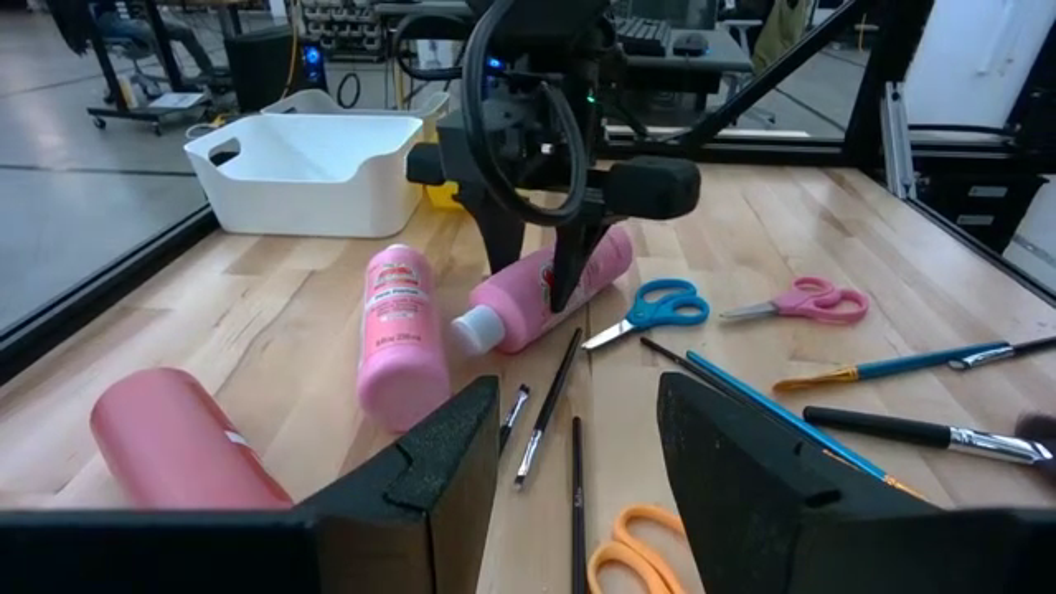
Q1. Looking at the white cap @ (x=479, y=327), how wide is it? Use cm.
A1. The span of the white cap @ (x=479, y=327) from edge to edge is 3.0 cm.

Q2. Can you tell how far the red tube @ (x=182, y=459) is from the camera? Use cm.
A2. The camera is separated from the red tube @ (x=182, y=459) by 21.3 cm.

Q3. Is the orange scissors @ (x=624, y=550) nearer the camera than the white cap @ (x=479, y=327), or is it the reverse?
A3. Depth-wise, of the orange scissors @ (x=624, y=550) and the white cap @ (x=479, y=327), the nearer is the orange scissors.

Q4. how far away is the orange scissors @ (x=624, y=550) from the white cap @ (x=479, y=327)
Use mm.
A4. From the white cap @ (x=479, y=327) to the orange scissors @ (x=624, y=550) it is 152 mm.

